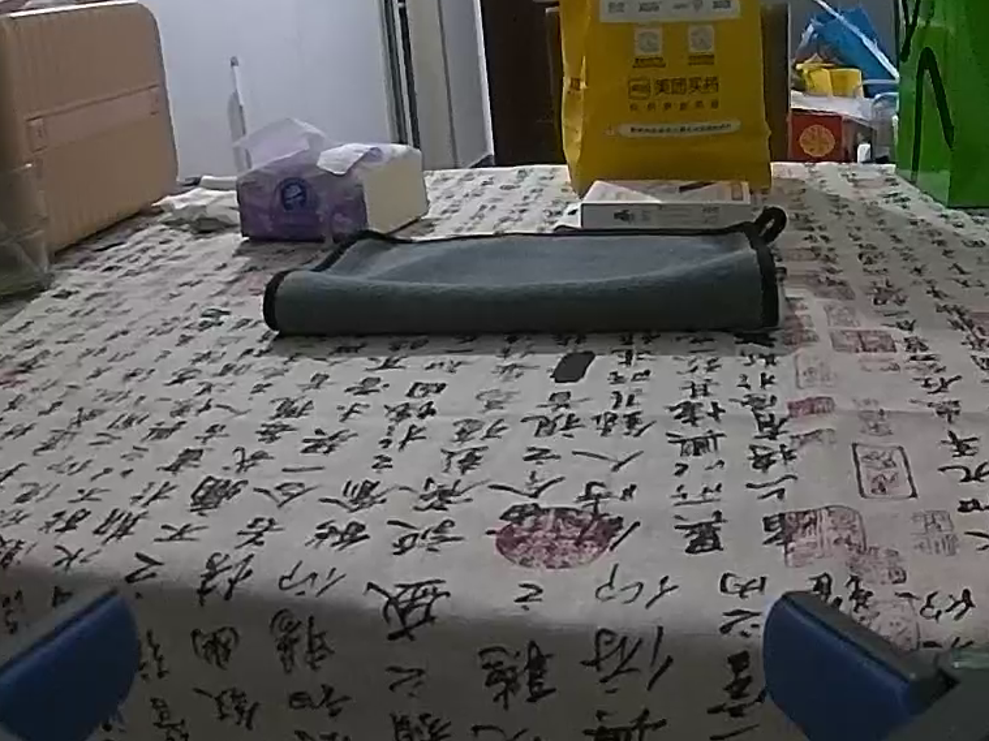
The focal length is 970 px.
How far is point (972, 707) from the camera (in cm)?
7.5
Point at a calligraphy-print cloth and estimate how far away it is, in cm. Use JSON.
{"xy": [461, 591], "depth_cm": 30.3}
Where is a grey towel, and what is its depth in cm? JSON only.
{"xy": [643, 285], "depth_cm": 50.5}
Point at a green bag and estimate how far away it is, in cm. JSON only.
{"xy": [975, 98], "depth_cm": 69.1}
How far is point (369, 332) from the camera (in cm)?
54.7
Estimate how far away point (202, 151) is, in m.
3.251
